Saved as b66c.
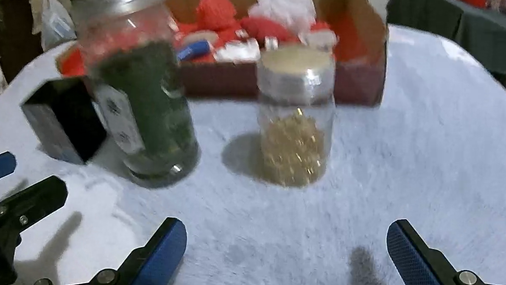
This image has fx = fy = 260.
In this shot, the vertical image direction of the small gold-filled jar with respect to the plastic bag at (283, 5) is down.
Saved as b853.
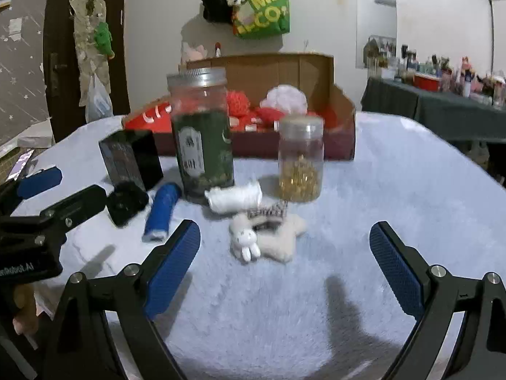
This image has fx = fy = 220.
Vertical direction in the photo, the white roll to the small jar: up.
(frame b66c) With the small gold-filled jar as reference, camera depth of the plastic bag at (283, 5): farther.
